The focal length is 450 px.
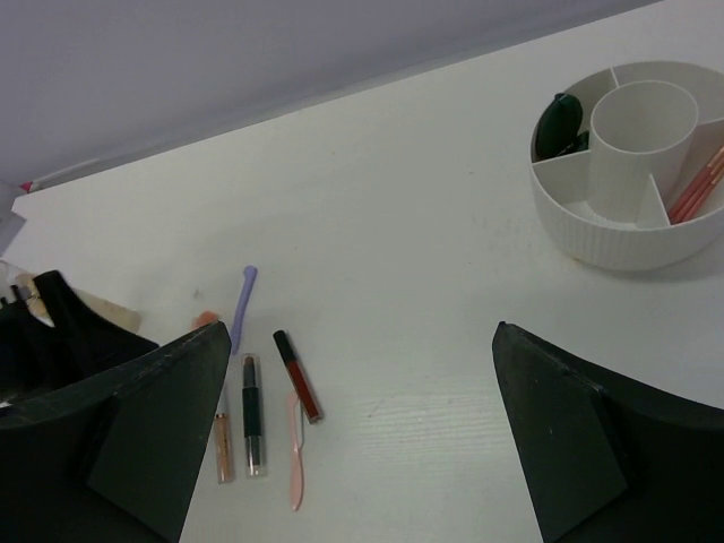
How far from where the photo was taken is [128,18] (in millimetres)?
534

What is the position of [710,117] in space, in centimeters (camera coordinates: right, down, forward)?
(26.0, -11.2, 32.4)

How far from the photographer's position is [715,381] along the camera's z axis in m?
0.315

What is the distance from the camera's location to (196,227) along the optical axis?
0.595 metres

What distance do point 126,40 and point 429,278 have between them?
0.491m

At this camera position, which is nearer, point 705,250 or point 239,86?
point 705,250

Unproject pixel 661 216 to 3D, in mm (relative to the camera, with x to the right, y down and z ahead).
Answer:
(201, -35, 292)

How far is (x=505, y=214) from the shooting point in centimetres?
43.1

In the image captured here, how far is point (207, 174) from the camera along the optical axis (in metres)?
0.632

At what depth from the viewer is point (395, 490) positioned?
14.54 inches

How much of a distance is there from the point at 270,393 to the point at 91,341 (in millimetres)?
173

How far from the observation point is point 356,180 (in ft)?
1.705

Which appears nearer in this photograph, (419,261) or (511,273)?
(511,273)

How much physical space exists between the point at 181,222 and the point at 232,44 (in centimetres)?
24.2

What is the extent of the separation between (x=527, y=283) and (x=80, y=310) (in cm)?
37.6

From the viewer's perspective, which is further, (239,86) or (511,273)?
(239,86)

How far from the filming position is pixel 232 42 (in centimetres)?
56.2
